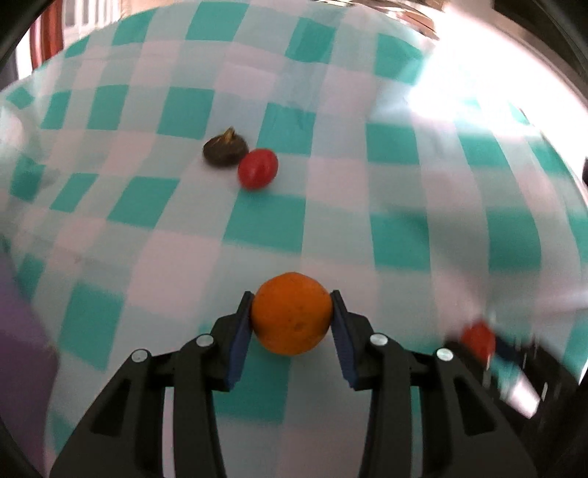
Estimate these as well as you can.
<question>What does the orange fruit located at (290, 307) measure across?</question>
<answer>About 3.7 cm.</answer>
<question>Which of the orange fruit located at (290, 307) and the dark brown fruit located at (227, 148) is the camera farther from?</question>
<answer>The dark brown fruit.</answer>
